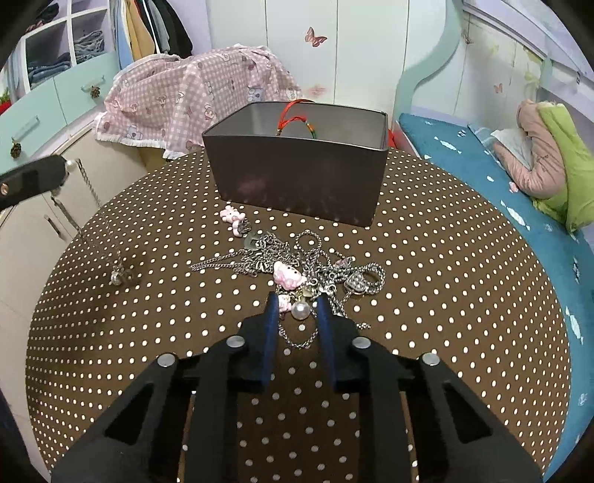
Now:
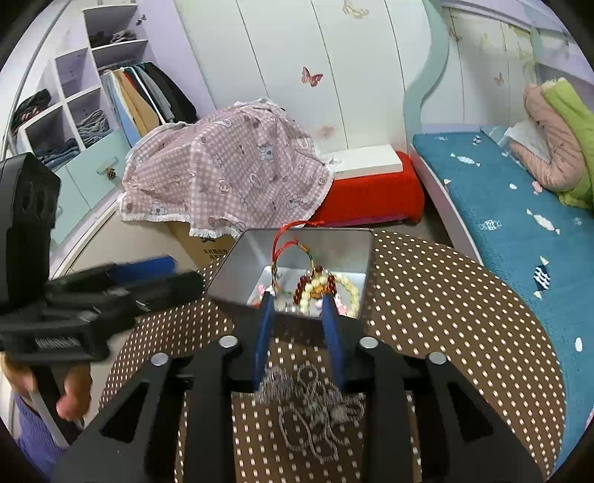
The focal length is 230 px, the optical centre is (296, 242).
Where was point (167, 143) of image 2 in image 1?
[156, 72]
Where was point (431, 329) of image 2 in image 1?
[436, 221]
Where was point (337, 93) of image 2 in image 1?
[336, 58]
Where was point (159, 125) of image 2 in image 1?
[153, 53]
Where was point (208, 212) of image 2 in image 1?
[188, 135]
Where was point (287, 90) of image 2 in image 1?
[288, 44]
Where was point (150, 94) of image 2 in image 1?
[152, 23]
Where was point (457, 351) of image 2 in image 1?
[465, 246]
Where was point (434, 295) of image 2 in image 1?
[435, 197]
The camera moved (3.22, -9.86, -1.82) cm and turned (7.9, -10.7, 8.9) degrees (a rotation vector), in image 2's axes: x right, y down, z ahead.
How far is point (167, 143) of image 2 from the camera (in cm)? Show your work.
Same point in image 1: (156, 72)
Lens distortion: too large to triangulate
Estimated depth ≈ 94.3 cm
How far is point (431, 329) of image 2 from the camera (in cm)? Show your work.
Same point in image 1: (436, 221)
Lens distortion: too large to triangulate
Estimated depth ≈ 17.6 cm
